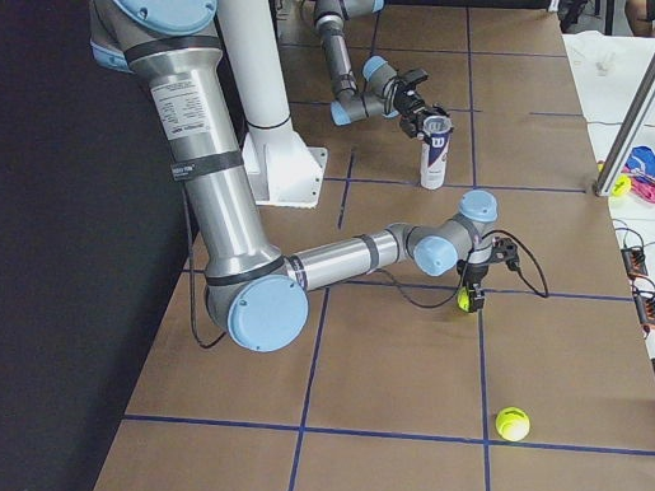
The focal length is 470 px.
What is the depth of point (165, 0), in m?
0.522
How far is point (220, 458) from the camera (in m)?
0.982
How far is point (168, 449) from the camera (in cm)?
99.7
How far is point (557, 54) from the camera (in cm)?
193.1
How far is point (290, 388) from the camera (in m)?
1.073
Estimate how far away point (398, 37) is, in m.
1.984
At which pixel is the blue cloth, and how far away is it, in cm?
(642, 158), 168.5 cm
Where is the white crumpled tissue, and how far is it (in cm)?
(604, 61), 203.4 cm
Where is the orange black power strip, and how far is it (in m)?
(649, 311), 1.278 m
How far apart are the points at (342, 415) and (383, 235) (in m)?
0.404
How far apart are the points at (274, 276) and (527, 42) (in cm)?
182.2
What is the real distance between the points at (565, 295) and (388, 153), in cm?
74.2
